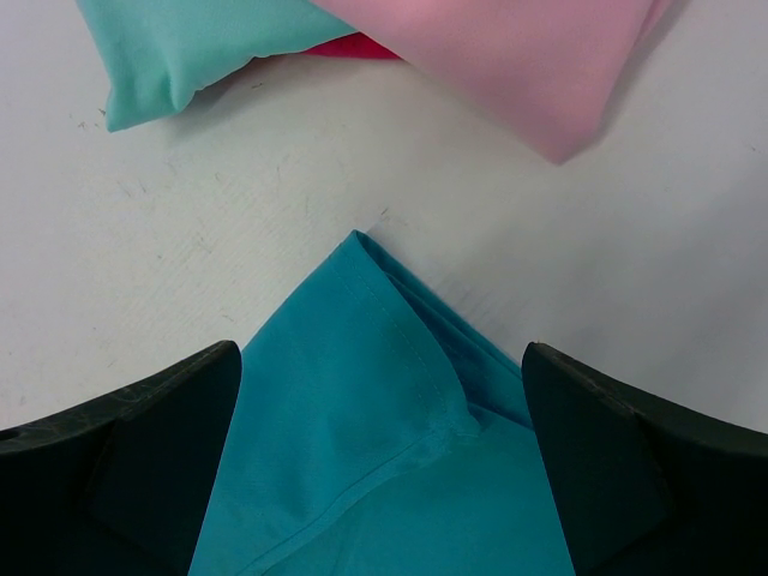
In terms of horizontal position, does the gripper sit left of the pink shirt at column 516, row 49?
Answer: yes
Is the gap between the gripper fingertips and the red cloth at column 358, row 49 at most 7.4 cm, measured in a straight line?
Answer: no
